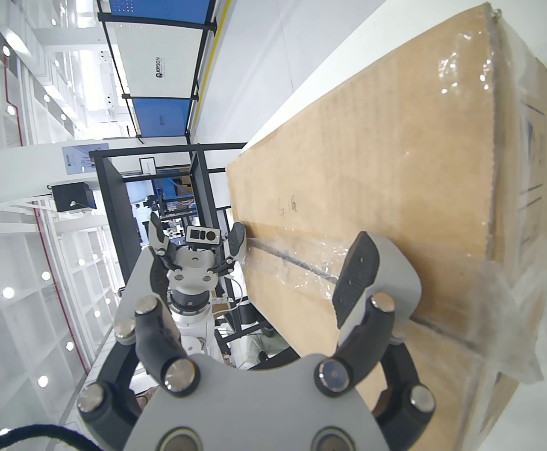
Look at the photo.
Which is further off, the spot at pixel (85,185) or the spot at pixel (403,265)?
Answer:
spot at pixel (85,185)
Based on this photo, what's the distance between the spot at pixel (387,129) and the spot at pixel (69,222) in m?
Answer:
5.565
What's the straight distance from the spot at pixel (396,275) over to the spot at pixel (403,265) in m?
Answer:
0.006
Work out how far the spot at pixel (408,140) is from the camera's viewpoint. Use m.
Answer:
0.087
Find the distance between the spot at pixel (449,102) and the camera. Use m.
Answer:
0.070
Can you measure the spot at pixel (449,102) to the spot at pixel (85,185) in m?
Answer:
3.897
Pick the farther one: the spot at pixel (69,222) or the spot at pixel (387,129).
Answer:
spot at pixel (69,222)
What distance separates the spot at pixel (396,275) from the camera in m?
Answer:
0.080
